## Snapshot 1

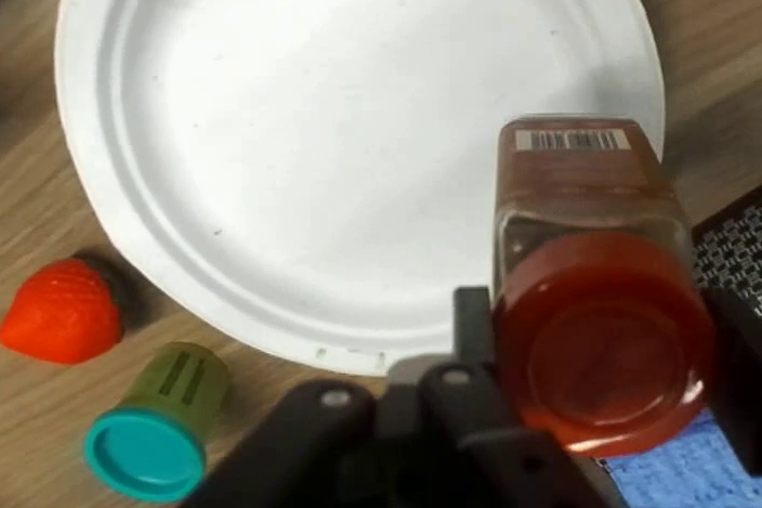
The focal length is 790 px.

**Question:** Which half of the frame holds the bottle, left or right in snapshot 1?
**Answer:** right

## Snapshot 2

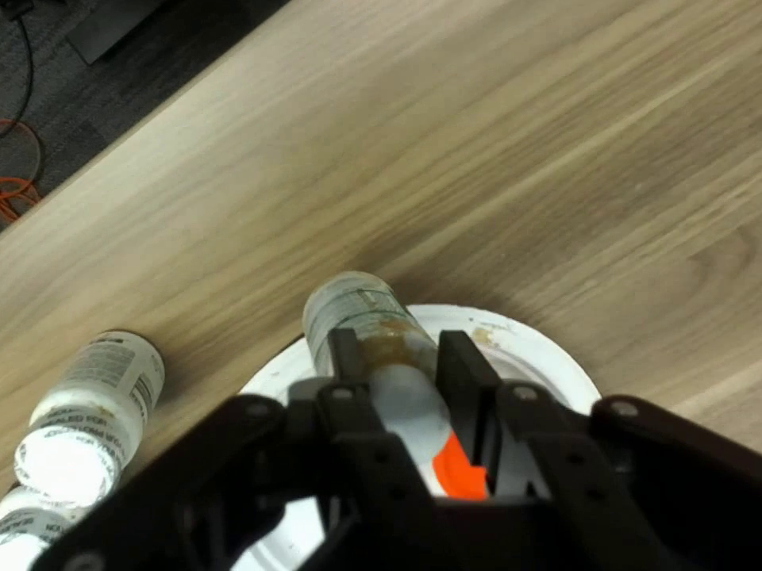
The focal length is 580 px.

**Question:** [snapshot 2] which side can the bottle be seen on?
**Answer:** left

